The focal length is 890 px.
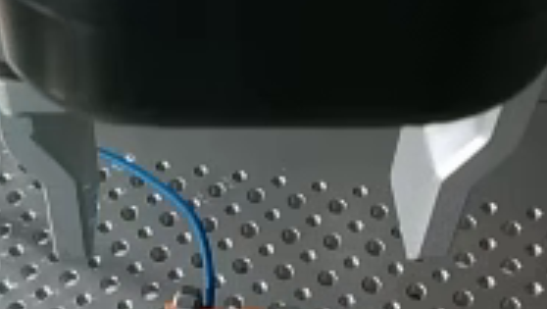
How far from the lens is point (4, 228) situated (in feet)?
1.416

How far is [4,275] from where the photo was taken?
414 mm

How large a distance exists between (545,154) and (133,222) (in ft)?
0.673

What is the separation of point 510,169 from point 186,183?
6.24 inches

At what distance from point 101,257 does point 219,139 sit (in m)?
0.089

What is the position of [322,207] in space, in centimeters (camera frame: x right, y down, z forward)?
(2.3, 2.6, 43.8)

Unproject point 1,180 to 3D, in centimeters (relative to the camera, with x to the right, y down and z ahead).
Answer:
(-14.0, 1.3, 44.8)

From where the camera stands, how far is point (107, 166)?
0.450 meters

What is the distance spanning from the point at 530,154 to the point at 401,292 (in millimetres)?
103

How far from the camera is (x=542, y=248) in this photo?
1.398 ft

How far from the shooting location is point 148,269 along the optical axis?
0.416 metres

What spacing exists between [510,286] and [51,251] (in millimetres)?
213

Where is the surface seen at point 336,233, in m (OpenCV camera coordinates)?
(0.030, 0.038, 0.430)

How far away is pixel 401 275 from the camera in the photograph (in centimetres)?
41.7

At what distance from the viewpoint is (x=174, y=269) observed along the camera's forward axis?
0.417 m

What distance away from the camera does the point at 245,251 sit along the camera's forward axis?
0.424 metres

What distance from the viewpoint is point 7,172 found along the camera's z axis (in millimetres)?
449

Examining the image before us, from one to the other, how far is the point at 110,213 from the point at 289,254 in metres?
0.090
